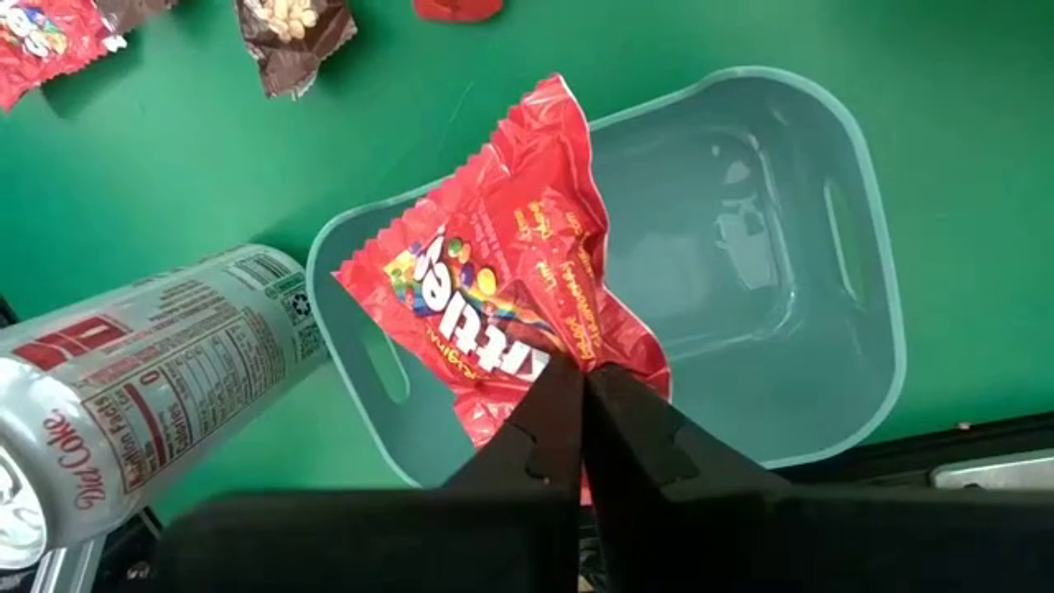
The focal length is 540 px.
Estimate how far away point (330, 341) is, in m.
0.170
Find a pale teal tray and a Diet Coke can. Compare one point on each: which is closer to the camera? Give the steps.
Pale teal tray: pixel (824, 247), depth ≈ 17.8 cm
Diet Coke can: pixel (149, 356), depth ≈ 15.7 cm
Depths: 15.7 < 17.8
Closer to the camera: Diet Coke can
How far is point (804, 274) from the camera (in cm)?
18.2
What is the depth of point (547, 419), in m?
0.075
